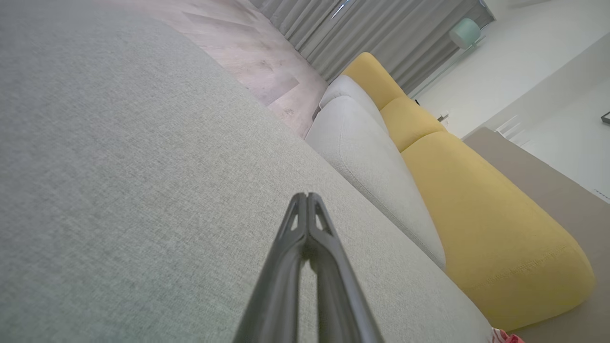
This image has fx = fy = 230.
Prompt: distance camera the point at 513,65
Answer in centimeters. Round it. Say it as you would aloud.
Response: one hundred eighty-six centimetres

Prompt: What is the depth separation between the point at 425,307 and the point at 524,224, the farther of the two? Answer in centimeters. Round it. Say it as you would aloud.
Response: forty centimetres

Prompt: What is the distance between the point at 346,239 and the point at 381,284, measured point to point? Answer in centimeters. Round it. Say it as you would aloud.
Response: seven centimetres

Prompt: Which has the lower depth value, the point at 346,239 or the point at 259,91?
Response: the point at 346,239

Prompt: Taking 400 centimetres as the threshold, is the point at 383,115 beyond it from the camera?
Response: no

